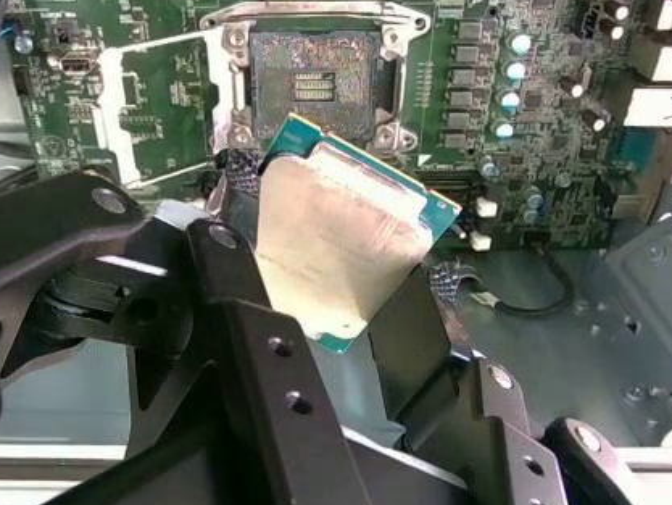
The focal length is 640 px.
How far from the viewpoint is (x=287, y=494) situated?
0.212 feet

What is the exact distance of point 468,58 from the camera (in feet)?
0.982

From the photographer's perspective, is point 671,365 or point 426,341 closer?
point 426,341

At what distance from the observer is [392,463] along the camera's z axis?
86 millimetres

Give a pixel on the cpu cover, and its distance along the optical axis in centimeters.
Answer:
[152,105], 30.8 centimeters

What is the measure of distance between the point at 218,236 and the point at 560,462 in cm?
7.0

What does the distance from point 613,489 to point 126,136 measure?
23.1 cm

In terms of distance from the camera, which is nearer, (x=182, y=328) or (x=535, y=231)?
(x=182, y=328)

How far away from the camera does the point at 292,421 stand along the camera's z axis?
75 mm

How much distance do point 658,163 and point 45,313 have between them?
29.5cm

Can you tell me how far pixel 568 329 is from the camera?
30.7 centimetres

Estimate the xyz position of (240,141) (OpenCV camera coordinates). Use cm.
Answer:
(-4.7, -5.4, 31.2)

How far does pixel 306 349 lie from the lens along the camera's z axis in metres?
0.090

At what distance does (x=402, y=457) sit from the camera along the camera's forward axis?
0.289 feet

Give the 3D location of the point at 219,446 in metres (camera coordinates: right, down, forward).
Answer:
(-0.014, 0.023, 0.075)

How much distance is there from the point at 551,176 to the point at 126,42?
219 mm

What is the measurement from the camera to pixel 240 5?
0.934 feet

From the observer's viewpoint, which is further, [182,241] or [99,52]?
[99,52]
